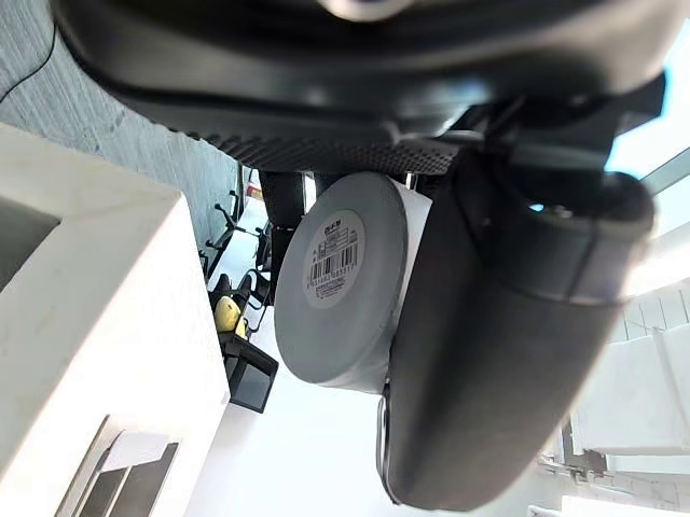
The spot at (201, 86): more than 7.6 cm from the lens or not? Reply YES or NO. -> NO
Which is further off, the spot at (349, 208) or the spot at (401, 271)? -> spot at (349, 208)
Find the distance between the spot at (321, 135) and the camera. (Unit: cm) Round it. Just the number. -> 5
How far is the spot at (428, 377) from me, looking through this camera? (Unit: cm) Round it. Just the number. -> 6
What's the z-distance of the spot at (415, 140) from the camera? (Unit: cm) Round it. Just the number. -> 6
